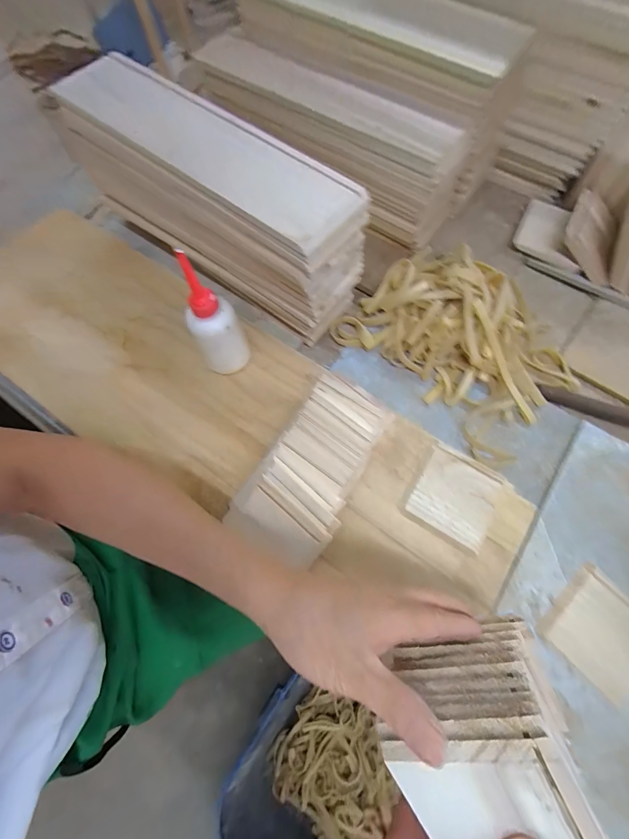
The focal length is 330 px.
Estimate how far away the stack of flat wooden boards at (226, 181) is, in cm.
41.7
